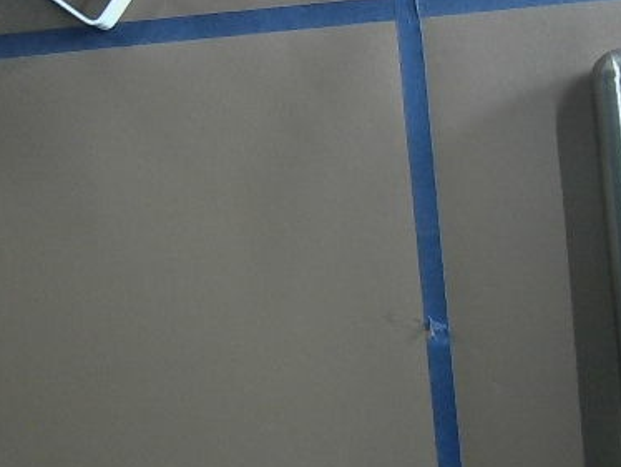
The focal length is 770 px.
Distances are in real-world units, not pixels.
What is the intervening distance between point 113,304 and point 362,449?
12.1 cm

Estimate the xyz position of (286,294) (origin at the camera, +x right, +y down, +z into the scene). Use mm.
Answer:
(-10, 26, 325)

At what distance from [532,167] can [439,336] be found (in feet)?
0.263

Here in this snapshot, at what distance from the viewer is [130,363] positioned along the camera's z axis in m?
0.332

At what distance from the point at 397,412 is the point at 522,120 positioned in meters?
0.132

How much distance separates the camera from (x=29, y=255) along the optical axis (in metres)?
0.331

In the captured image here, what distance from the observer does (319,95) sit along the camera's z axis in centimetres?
31.6

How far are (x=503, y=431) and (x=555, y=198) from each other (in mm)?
100

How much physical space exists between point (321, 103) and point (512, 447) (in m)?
0.165

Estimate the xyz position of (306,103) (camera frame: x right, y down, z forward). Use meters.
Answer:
(-0.002, -0.053, 0.317)

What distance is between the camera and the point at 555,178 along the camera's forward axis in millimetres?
312

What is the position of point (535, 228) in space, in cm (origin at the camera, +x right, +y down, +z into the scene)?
(9.3, -0.2, 31.5)

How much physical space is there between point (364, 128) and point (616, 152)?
0.101 m

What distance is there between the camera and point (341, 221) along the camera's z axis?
0.320m

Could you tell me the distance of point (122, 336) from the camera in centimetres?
33.1

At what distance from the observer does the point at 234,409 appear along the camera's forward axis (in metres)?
0.331

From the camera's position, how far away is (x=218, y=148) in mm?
321

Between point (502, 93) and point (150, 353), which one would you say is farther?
point (150, 353)

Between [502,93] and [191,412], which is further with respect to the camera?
[191,412]

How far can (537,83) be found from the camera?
30.9cm
